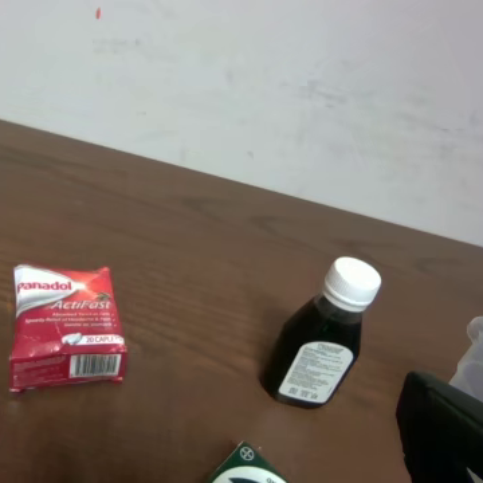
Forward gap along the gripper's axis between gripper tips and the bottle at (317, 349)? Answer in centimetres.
15 centimetres in the pointing direction.
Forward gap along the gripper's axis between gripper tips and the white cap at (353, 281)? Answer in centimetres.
15 centimetres in the pointing direction.
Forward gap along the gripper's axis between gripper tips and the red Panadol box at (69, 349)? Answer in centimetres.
14 centimetres in the pointing direction.
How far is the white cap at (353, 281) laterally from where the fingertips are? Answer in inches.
It comes to 4 inches to the right.
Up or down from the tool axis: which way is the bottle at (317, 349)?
Move the gripper down.
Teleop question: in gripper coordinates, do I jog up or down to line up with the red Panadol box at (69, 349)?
Move the gripper down.
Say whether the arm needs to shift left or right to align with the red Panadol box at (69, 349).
Left, no doubt.
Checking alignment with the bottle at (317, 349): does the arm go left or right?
That's right.
